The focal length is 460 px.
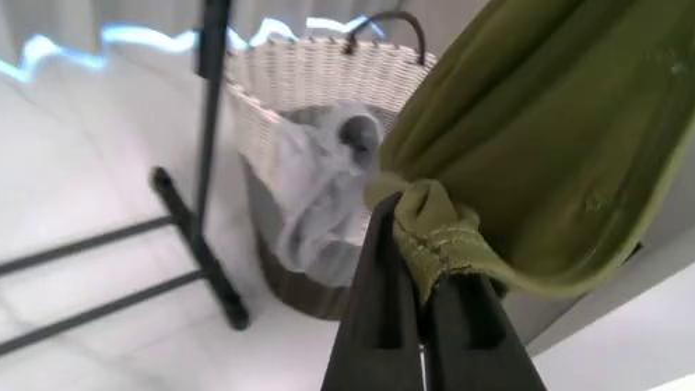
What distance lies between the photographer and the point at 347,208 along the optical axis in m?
0.549

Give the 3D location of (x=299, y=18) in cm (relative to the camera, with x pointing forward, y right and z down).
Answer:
(150.4, -14.8, -56.9)

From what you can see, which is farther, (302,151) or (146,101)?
(146,101)

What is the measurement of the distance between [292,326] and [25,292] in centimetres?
47.5

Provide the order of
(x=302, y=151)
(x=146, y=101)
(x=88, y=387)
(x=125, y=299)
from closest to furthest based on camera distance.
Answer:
(x=302, y=151) → (x=88, y=387) → (x=125, y=299) → (x=146, y=101)

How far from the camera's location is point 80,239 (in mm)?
898

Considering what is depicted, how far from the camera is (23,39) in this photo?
1076mm

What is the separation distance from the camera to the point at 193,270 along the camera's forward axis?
3.040 feet

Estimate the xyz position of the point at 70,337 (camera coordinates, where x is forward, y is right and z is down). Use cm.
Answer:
(78.4, -47.2, 24.4)

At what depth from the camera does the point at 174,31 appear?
1.307 m

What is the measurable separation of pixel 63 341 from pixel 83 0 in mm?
766

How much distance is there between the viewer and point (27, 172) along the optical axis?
3.138 ft

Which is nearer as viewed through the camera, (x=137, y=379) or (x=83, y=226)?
(x=137, y=379)

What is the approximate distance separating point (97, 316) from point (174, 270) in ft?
0.512

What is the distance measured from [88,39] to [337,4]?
0.784 meters

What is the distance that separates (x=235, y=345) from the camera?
0.857 metres

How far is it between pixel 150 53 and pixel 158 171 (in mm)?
445

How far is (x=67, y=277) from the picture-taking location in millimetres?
845

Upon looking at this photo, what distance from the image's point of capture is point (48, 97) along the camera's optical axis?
108.9 centimetres

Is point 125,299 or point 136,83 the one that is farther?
point 136,83

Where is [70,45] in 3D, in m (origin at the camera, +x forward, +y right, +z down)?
(1.168, -0.680, -0.369)

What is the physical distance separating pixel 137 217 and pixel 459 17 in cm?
104.3

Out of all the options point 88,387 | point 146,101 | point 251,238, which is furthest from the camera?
point 146,101
